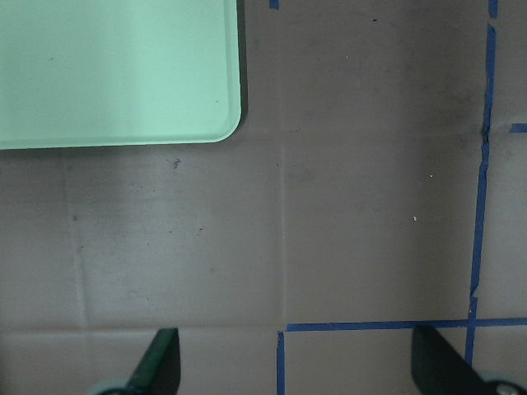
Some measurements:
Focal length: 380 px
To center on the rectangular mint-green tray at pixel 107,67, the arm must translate left.
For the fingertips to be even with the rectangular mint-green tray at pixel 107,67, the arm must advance 27.4 centimeters.
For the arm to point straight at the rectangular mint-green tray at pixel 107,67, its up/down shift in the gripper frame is 17.4 centimeters up.
